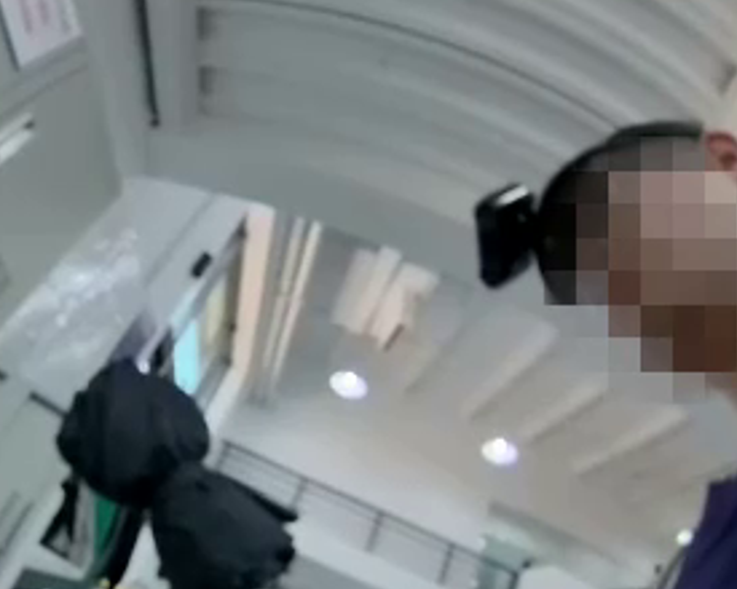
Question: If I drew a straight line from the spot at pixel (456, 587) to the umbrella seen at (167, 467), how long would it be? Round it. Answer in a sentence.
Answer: Measured point to point, the spot at pixel (456, 587) and the umbrella seen at (167, 467) are 5.9 metres apart.

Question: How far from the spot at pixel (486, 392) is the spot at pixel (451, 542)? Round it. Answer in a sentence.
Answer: Taking depth into account, the spot at pixel (451, 542) and the spot at pixel (486, 392) are 2.0 metres apart.

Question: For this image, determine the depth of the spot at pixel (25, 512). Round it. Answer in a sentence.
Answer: Seen from the camera, the spot at pixel (25, 512) lies at a depth of 0.4 metres.

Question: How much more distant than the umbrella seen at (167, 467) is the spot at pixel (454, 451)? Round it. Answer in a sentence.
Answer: Behind the umbrella seen at (167, 467), at a greater camera distance, sits the spot at pixel (454, 451), by 5.3 metres.

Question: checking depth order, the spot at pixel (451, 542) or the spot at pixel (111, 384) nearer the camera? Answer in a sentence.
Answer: Between the spot at pixel (451, 542) and the spot at pixel (111, 384), the one closer to the camera is the spot at pixel (111, 384).

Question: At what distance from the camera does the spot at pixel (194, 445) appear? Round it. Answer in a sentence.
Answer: The spot at pixel (194, 445) lies at roughly 0.3 metres from the camera.

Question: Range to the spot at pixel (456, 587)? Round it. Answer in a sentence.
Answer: The camera is separated from the spot at pixel (456, 587) by 4.7 metres.

